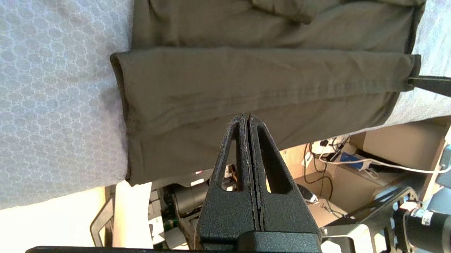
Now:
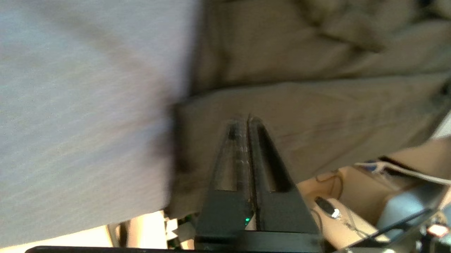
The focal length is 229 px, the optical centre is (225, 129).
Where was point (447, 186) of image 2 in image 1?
[428, 177]
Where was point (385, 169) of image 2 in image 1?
[371, 166]
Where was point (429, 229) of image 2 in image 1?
[401, 206]
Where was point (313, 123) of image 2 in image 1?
[259, 88]
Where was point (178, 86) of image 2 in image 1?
[122, 44]
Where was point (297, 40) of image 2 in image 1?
[232, 11]
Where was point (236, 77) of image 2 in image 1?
[176, 39]
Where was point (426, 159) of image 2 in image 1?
[407, 152]
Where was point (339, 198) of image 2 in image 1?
[330, 198]
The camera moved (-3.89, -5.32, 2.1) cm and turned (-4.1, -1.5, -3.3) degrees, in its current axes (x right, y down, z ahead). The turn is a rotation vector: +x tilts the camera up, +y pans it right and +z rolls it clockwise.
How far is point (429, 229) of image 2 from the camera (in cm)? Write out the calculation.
In image 1: (401, 206)
Lens distortion: small
With the camera's turn undone = (401, 206) rotated by (4.1, 1.5, 3.3) degrees = (402, 200)
Shift in y = 200 - 229 = -29 px
Pixels from centre = 200 - 129 = 71 px
Depth = (focal length * move down - pixels from centre * move ahead) / shift = (229 * (-5.32) - 71 * 2.1) / (-29) = (-1218.28 - 149.1) / (-29) = -1367.38 / (-29) = 47.2 cm
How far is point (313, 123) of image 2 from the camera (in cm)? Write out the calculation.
In image 1: (259, 88)
Lens distortion: small
With the camera's turn undone = (259, 88) rotated by (4.1, 1.5, 3.3) degrees = (269, 73)
Shift in y = 73 - 123 = -50 px
Pixels from centre = 73 - 129 = -56 px
Depth = (focal length * move down - pixels from centre * move ahead) / shift = (229 * (-5.32) - (-56) * 2.1) / (-50) = (-1218.28 - (-117.6)) / (-50) = -1100.68 / (-50) = 22.0 cm
